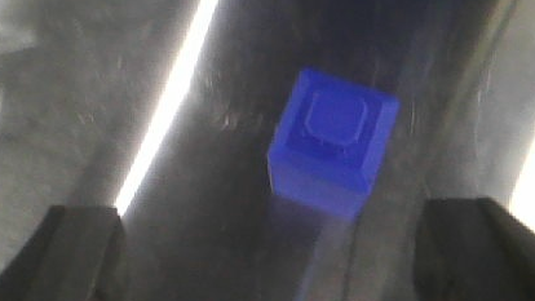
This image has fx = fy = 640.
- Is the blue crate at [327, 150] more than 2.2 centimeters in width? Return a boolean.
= true
